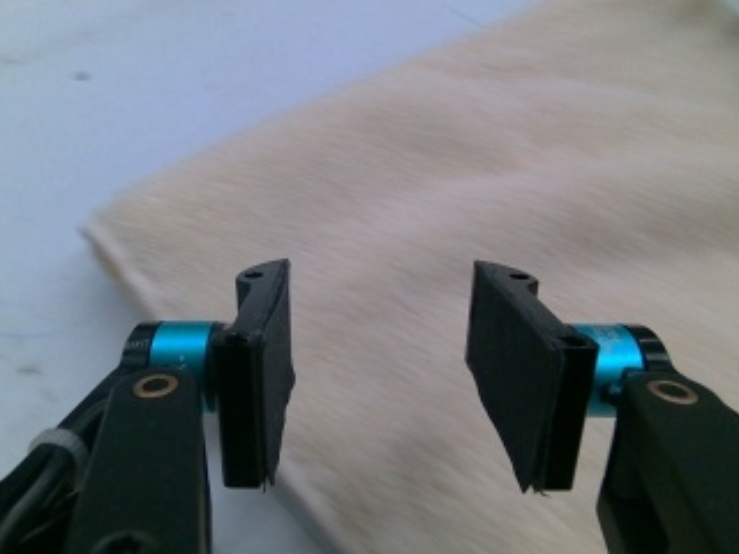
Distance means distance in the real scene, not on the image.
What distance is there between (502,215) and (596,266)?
0.130 ft

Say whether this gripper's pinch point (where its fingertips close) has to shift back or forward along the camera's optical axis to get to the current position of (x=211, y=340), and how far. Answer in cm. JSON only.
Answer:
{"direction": "back", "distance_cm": 3.6}

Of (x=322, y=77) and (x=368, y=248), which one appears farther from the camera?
(x=322, y=77)

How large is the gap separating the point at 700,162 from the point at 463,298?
0.488ft

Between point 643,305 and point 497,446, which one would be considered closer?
point 497,446

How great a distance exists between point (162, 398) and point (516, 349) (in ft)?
0.186

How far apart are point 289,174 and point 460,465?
0.124 meters

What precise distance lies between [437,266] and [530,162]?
0.250 feet

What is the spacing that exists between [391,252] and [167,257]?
7.9cm

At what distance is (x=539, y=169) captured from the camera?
22.2cm

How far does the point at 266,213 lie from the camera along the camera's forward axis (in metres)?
0.186

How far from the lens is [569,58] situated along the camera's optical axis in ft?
0.913

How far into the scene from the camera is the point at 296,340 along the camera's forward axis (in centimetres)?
15.9

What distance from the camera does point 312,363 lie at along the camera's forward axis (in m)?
0.155

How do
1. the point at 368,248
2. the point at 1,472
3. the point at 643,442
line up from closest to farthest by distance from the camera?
the point at 643,442, the point at 1,472, the point at 368,248

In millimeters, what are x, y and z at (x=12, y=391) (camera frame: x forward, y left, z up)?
(136, 103, -33)

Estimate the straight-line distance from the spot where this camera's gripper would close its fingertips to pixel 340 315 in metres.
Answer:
0.054

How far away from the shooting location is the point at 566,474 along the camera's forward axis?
0.078m

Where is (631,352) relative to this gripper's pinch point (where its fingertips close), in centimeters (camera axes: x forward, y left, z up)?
(-3.3, -3.9, -0.4)

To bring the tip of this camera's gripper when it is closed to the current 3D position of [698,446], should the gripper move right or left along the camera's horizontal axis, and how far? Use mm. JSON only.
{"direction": "right", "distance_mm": 37}

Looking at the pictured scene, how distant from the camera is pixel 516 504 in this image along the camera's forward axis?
14.1 centimetres

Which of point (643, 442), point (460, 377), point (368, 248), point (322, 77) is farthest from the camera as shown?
point (322, 77)

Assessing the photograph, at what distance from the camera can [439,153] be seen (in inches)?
8.62

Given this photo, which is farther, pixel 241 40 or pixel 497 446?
pixel 241 40

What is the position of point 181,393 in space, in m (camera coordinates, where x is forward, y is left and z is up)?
(0.065, 0.025, -0.016)

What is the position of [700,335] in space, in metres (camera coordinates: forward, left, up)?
(0.185, -0.116, -0.021)

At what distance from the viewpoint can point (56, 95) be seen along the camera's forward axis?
20.8 cm
